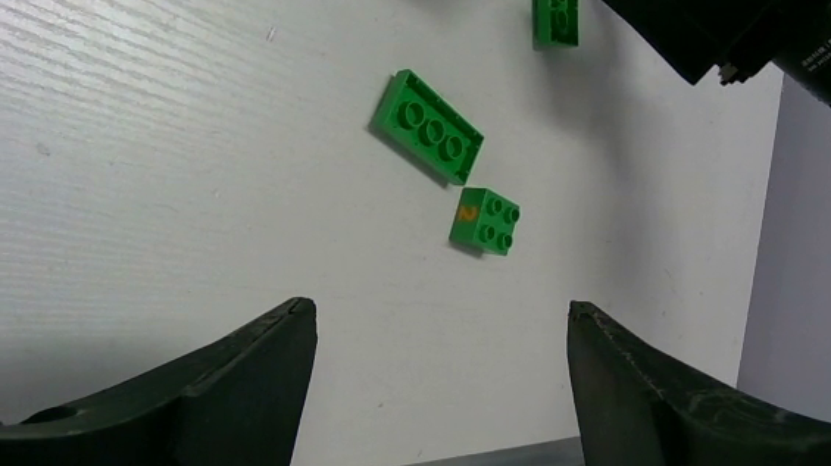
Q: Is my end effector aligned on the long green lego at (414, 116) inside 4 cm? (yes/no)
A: No
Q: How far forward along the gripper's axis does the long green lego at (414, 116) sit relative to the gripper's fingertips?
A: About 15.9 cm, forward only.
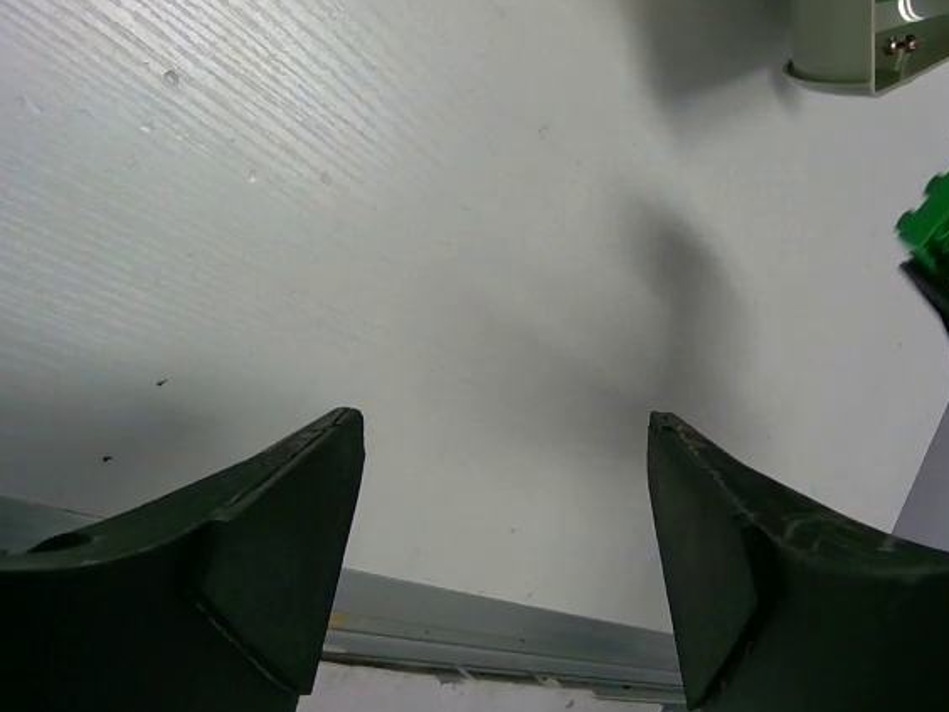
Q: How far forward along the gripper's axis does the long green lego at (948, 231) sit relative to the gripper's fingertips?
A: About 11.2 cm, forward only.
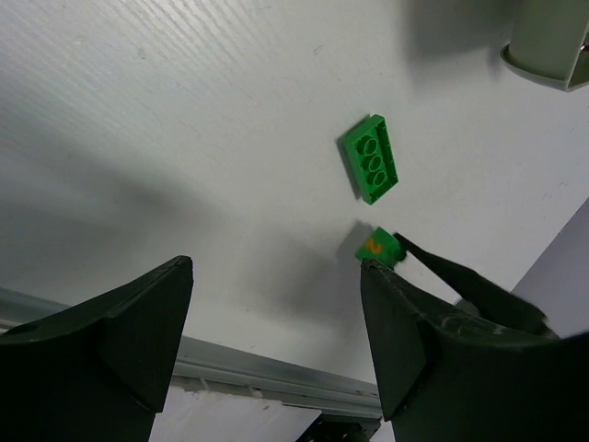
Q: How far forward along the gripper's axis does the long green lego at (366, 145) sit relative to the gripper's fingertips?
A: About 12.2 cm, forward only.
